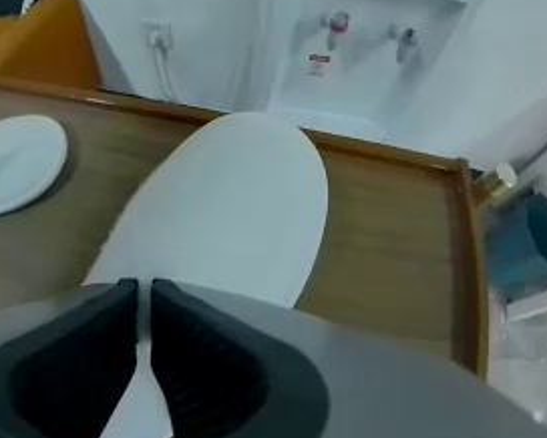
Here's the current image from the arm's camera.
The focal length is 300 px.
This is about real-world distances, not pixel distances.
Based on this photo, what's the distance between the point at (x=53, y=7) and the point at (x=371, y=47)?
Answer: 745 millimeters
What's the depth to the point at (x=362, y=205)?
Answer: 280 millimeters
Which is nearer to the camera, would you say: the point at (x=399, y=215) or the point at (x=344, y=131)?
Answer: the point at (x=399, y=215)
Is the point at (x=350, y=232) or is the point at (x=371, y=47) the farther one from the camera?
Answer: the point at (x=371, y=47)
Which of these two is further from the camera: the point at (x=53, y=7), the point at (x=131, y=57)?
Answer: the point at (x=131, y=57)
